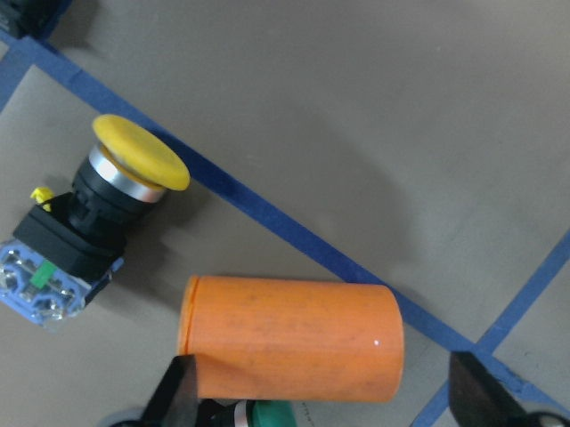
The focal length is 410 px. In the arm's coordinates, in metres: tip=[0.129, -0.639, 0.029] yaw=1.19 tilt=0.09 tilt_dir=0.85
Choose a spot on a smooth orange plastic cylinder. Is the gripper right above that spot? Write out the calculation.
Smooth orange plastic cylinder: pixel (289, 338)
Where the gripper would land: (319, 363)
Offset right in the picture ≈ -0.012 m
Offset up in the picture ≈ 0.016 m
Picture right, in the arm's axes = (cos(yaw), sin(yaw)) = (cos(1.19), sin(1.19)) = (0.372, 0.928)
Picture up, in the arm's axes = (-sin(yaw), cos(yaw)) = (-0.928, 0.372)
Move = offset right × picture right + offset up × picture up = -0.012 × (0.372, 0.928) + 0.016 × (-0.928, 0.372) = (-0.019, -0.005) m
Goal = tip + move = (0.129, -0.639) + (-0.019, -0.005) = (0.110, -0.644) m
Distance to move = √((-0.019)² + (-0.005)²) = 0.01965 m
Lined up (within 0.02 m)? 0.01965 < 0.02, so yes
